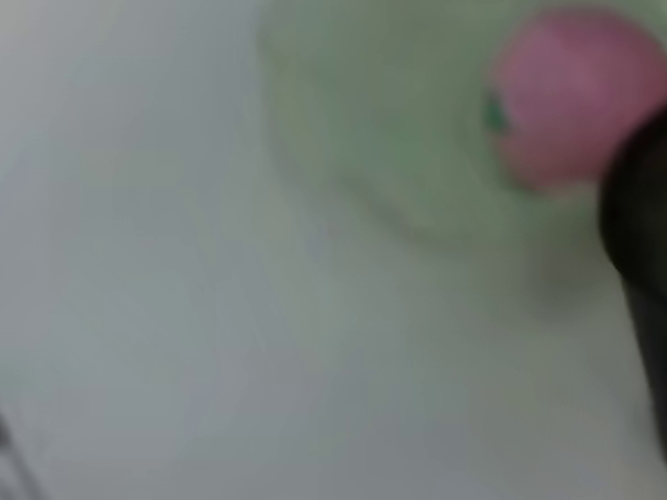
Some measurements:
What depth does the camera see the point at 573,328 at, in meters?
0.435
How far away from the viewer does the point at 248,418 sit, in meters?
0.451
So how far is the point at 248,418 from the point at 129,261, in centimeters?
9.6
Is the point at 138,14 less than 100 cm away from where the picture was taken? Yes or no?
yes
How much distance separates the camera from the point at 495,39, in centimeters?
52.5
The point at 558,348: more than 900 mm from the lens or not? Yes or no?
no
